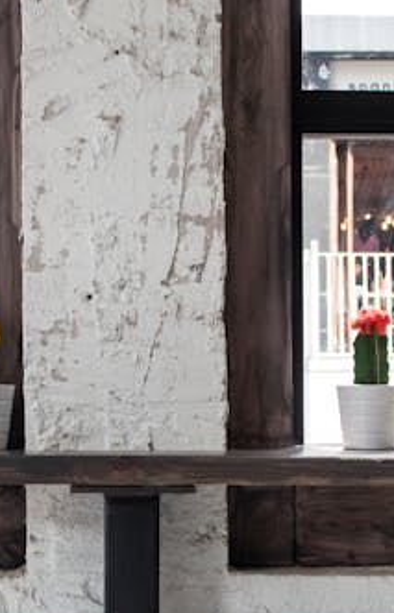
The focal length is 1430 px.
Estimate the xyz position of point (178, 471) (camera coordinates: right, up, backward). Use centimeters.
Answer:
(-3, -28, -242)

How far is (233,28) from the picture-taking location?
9.62ft

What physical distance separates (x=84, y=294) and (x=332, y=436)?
603 mm

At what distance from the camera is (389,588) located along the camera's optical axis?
280 centimetres

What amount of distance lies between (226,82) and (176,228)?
0.33 meters

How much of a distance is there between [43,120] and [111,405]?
22.2 inches

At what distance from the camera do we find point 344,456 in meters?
2.45

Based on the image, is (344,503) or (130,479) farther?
(344,503)

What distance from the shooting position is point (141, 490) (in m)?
2.52

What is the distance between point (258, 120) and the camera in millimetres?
2926

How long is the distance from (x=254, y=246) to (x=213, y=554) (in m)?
0.62

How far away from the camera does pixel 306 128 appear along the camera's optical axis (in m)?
2.97

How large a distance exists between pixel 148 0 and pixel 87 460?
940 millimetres

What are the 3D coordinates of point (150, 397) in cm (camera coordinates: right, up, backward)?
(-9, -18, -279)

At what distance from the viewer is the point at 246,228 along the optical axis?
2908 mm

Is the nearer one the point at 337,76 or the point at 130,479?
the point at 130,479

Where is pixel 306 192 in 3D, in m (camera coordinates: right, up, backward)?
(0.22, 0.23, -2.99)

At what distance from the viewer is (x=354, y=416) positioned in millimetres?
2650

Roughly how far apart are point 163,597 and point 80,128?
927 millimetres

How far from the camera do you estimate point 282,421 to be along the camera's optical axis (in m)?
2.89
